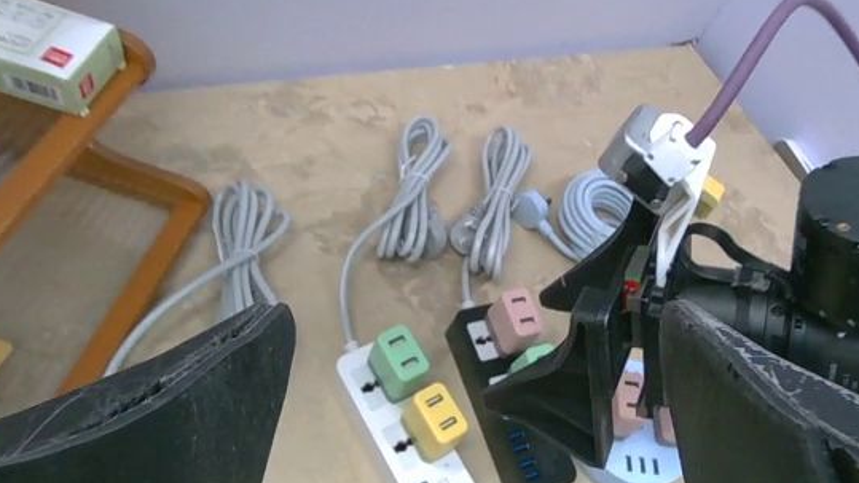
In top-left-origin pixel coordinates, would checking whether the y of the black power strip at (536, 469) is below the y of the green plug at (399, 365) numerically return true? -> No.
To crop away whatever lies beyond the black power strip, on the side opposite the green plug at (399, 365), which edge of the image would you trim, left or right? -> Right.
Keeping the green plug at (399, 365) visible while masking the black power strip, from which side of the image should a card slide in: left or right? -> Right.
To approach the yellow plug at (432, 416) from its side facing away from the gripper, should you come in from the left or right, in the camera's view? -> Left.
